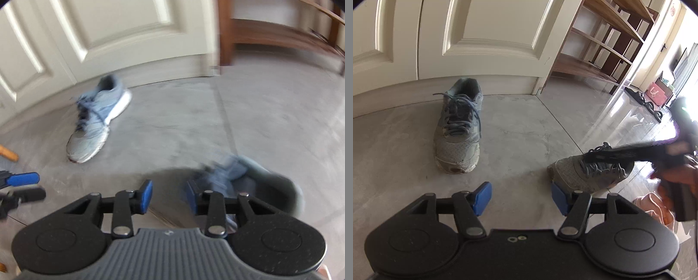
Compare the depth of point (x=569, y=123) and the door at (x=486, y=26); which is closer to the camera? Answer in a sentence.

Of point (x=569, y=123) and the door at (x=486, y=26), the one in front from the camera's view is the door at (x=486, y=26).

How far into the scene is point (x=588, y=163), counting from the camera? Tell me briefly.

The camera's distance to point (x=588, y=163) comes out to 12.8 inches.

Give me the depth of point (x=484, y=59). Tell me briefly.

Point (x=484, y=59) lies at roughly 13.9 inches from the camera.

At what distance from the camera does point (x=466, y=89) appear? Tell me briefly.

In camera coordinates, point (x=466, y=89) has a depth of 14.0 inches.

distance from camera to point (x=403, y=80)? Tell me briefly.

The scene depth at point (x=403, y=80) is 11.1 inches.

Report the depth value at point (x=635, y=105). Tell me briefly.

From the lens, point (x=635, y=105) is about 42.0 inches away.

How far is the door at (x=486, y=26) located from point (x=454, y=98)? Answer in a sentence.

The distance from the door at (x=486, y=26) to point (x=454, y=98) is 7.5 inches.

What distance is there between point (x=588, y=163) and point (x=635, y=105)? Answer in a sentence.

A string stretched from point (x=588, y=163) to point (x=635, y=105) would measure 45.6 inches.

